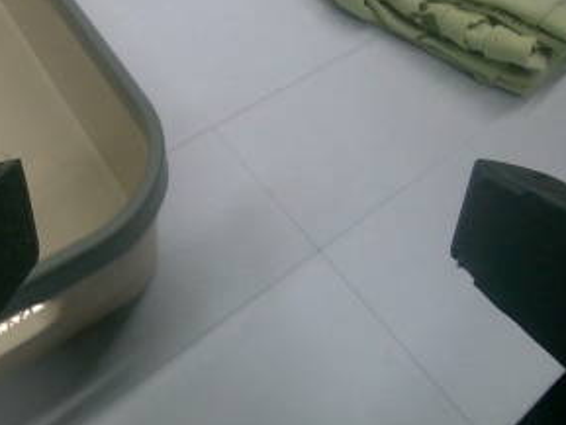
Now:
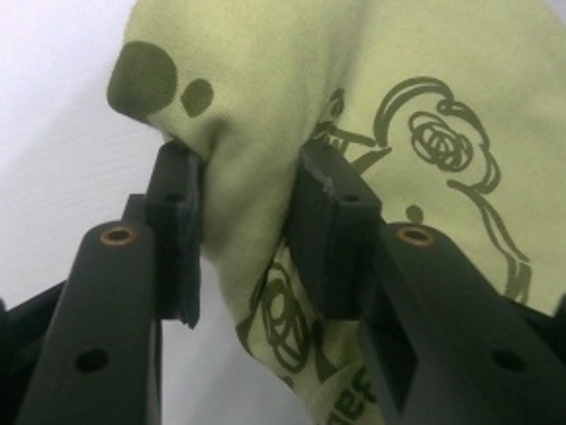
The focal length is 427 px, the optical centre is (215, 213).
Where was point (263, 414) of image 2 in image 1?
[285, 36]
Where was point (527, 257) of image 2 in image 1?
out of view
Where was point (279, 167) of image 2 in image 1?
out of view
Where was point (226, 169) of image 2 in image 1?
out of view
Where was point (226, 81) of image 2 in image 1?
out of view
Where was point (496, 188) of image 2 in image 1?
out of view
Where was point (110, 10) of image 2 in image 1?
out of view
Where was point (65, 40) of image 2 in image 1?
out of view
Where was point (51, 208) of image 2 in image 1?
out of view
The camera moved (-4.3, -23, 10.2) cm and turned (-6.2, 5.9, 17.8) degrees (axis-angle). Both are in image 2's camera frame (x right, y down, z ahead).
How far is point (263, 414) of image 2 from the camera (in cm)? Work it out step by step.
Match in image 1: (285, 36)
Lens distortion: small
Corrected for the turn = (285, 36) rotated by (6.2, -5.9, -17.8) degrees = (176, -26)
Parallax in y = -26 - 414 = -440 px
Pixels from centre = -26 - 213 = -239 px
Depth = (focal length * move down - pixels from centre * move ahead) / parallax = (427 * (-23) - (-239) * 10.2) / (-440) = (-9821 - (-2437.8)) / (-440) = -7383.2 / (-440) = 16.8 cm
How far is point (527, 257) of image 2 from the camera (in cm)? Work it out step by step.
Match in image 1: out of view, so can't triangulate
Estimated depth ~ 10.0 cm
